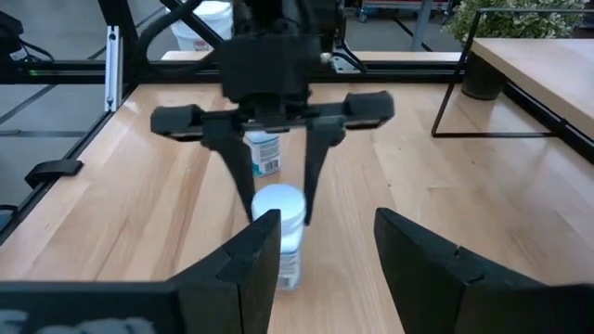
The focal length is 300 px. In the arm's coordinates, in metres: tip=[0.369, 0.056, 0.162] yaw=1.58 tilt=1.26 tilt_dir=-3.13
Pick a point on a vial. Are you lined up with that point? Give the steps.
Vial: pixel (279, 196)
Spot straight below the gripper: below the image
Gap right in the image ≈ -0.026 m
Gap up in the image ≈ 0.095 m
Image right, in the arm's axes = (cos(yaw), sin(yaw)) = (cos(1.58), sin(1.58)) = (-0.009, 1.000)
Image up, in the arm's axes = (-sin(yaw), cos(yaw)) = (-1.000, -0.009)
Move = gap right × image right + gap up × image up = -0.026 × (-0.009, 1.000) + 0.095 × (-1.000, -0.009) = (-0.095, -0.027) m
Goal = tip + move = (0.369, 0.056) + (-0.095, -0.027) = (0.274, 0.029) m
Length of the move = √((-0.095)² + (-0.027)²) = 0.099 m
Lined up (within 0.02 m)? 0.099 ≥ 0.02, so no
